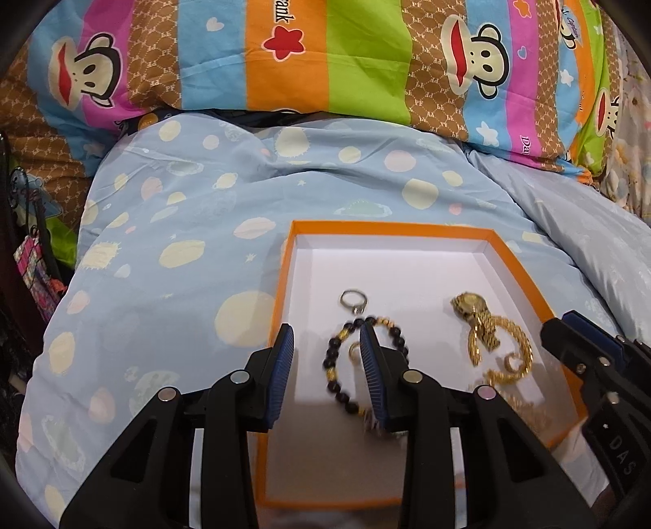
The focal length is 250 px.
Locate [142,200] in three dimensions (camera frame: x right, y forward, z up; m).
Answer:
(-0.308, 0.331, 0.108)

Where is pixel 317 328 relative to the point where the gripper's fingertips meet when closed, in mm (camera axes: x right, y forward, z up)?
(-5, 37, -9)

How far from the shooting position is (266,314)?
17.5 centimetres

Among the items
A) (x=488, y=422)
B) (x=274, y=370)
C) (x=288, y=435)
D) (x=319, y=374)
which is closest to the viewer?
(x=488, y=422)

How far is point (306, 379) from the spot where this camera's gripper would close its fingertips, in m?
0.037

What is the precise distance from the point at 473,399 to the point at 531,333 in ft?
0.499

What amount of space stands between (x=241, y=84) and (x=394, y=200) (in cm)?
30.6

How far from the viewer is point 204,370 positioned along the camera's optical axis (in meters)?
0.138

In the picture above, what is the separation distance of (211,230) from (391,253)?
0.624 feet

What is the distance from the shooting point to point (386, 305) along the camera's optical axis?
0.183 m

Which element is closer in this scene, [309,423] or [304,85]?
[309,423]

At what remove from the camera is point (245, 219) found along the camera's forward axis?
0.268 meters

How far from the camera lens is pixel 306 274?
0.207 metres

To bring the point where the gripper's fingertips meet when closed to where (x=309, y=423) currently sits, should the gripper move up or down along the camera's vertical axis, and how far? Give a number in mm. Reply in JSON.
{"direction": "down", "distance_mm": 52}

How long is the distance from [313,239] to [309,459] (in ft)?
0.577

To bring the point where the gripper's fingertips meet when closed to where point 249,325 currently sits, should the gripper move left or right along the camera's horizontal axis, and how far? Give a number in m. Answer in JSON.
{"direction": "left", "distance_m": 0.053}

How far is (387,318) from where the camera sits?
16.9cm

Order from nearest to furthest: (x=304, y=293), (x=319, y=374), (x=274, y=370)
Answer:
(x=274, y=370) → (x=319, y=374) → (x=304, y=293)

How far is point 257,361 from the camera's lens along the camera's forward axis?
9.1 centimetres

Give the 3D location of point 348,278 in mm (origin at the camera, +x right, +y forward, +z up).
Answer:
(19, 204, -12)

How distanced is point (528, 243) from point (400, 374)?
0.994ft

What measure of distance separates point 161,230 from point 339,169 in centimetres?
23.8

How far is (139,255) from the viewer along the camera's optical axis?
0.223 metres

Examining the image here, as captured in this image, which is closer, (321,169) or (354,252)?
(354,252)

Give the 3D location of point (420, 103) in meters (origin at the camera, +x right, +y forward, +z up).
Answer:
(0.179, 0.379, 0.304)

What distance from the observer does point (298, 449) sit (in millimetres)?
106

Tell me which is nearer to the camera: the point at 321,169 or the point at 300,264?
the point at 300,264
